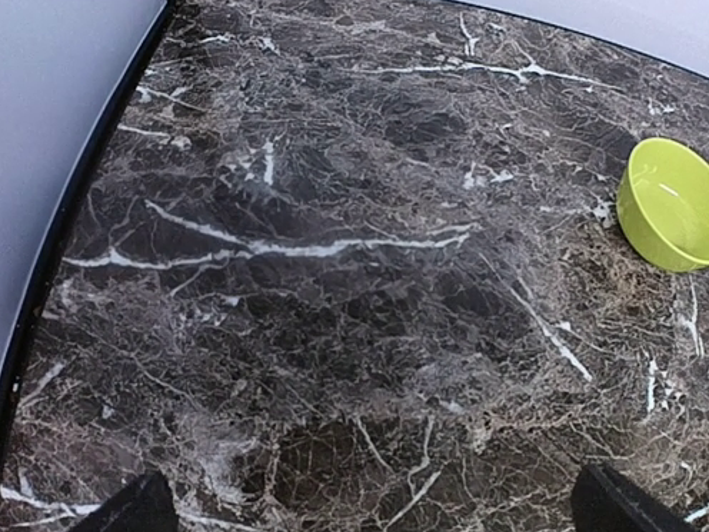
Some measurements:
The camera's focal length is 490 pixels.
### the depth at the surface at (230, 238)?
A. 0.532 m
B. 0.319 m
B. 0.319 m

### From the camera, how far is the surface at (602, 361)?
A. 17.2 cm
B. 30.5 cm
B. 30.5 cm

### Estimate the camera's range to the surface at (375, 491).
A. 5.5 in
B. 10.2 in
B. 10.2 in

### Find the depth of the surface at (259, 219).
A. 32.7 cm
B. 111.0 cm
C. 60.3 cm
A. 32.7 cm

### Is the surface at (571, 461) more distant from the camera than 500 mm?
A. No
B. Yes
A. No

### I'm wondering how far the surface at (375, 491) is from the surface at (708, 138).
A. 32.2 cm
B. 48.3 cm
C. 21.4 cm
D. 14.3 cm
B. 48.3 cm

